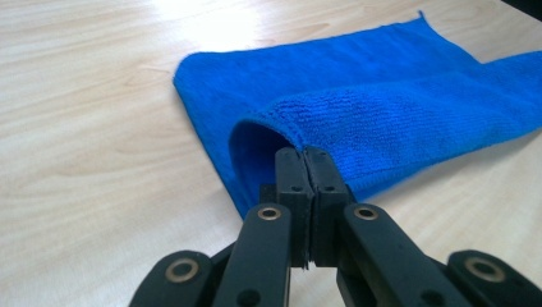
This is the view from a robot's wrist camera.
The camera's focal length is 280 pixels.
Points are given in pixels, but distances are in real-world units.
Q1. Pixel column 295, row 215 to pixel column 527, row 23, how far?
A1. They're about 0.488 metres apart.

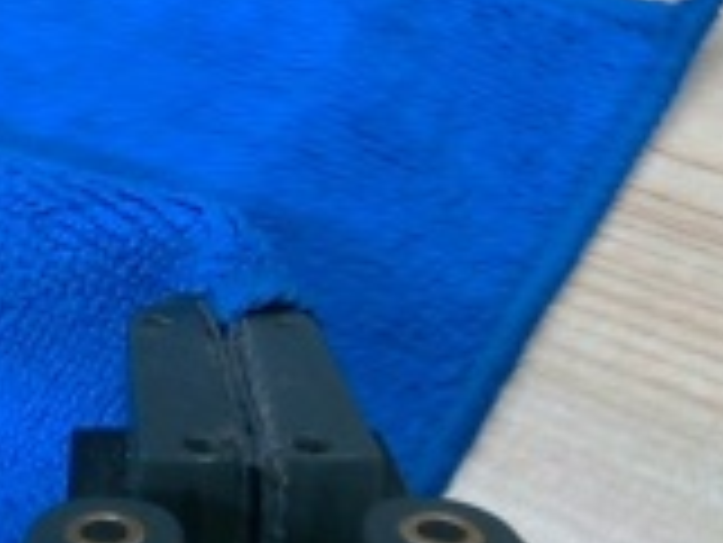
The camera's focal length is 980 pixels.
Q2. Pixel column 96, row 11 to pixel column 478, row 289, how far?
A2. They're about 0.083 metres apart.

